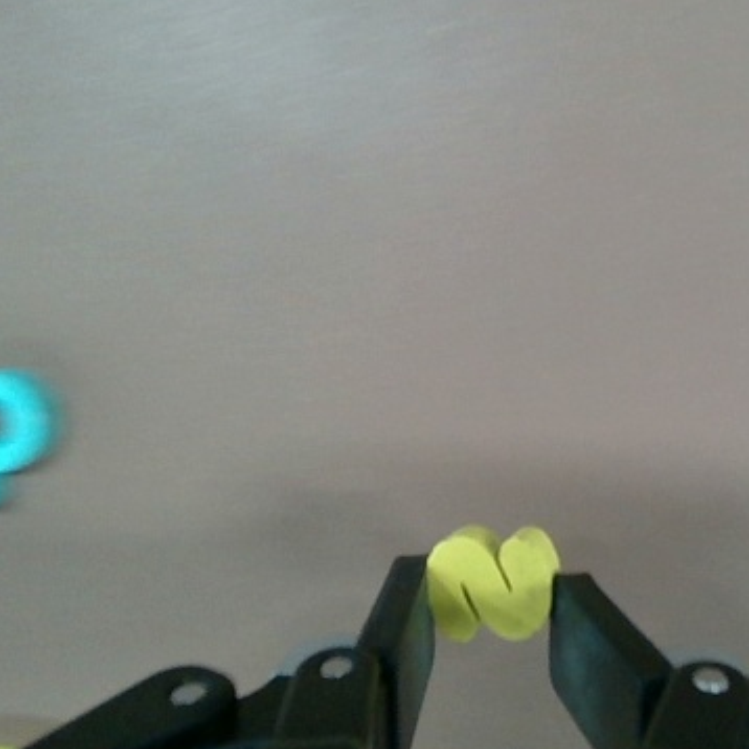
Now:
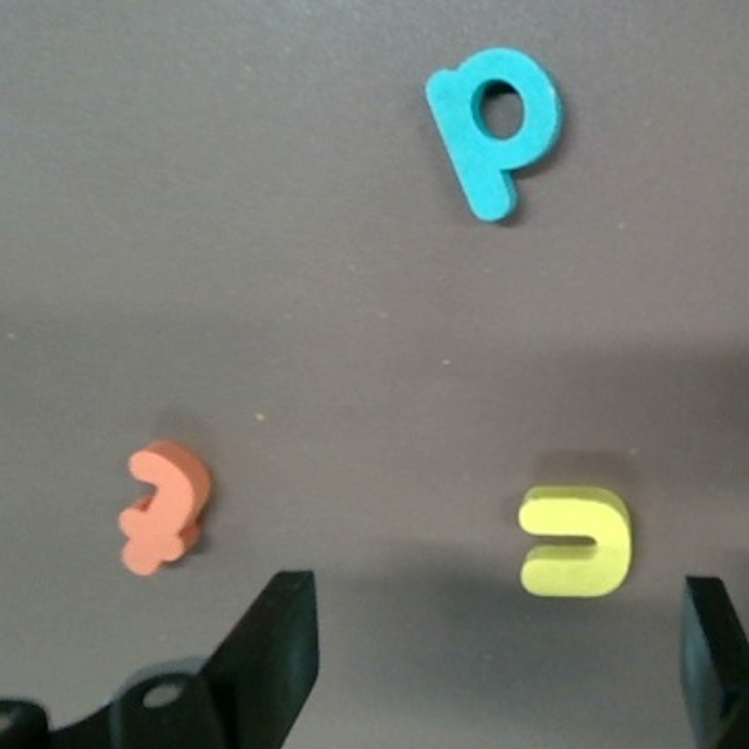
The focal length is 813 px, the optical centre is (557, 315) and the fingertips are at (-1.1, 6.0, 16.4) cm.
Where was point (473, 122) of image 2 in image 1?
out of view
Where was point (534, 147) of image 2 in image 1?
[19, 455]
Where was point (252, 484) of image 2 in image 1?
out of view
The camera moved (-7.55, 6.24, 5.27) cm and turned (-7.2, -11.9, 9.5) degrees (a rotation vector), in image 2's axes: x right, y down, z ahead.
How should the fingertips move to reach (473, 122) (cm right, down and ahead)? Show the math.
In image 1: out of view, so can't triangulate
Estimated depth: about 16.3 cm
Right of the camera = (x - centre x) * depth / focal length = (473 - 557) * 16.3 / 813 = -1.7 cm
Down from the camera = (y - centre y) * depth / focal length = (122 - 315) * 16.3 / 813 = -3.9 cm
From the fingertips = (right, down, depth) - fingertips = (-1.7, -3.9, 16.3) - (-1.1, 6.0, 16.4) = (-0.6, -9.9, -0.1) cm
Between the fingers? no
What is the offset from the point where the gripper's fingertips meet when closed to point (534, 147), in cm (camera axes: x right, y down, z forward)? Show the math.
In image 1: (19, 455)
Lens distortion: small
With the camera's turn undone = (19, 455) rotated by (7.2, 11.9, -9.5) degrees = (260, 406)
Parallax in x = 260 - 534 = -274 px
Pixels from centre = 260 - 557 = -297 px
Depth = (focal length * move right - pixels from centre * move ahead) / parallax = (813 * (-7.55) - (-297) * 5.27) / (-274) = (-6138.15 - (-1565.19)) / (-274) = -4572.96 / (-274) = 16.7 cm
Right of the camera = (x - centre x) * depth / focal length = (534 - 557) * 16.7 / 813 = -0.5 cm
Down from the camera = (y - centre y) * depth / focal length = (147 - 315) * 16.7 / 813 = -3.5 cm
From the fingertips = (right, down, depth) - fingertips = (-0.5, -3.5, 16.7) - (-1.1, 6.0, 16.4) = (0.6, -9.5, 0.3) cm
Between the fingers? no
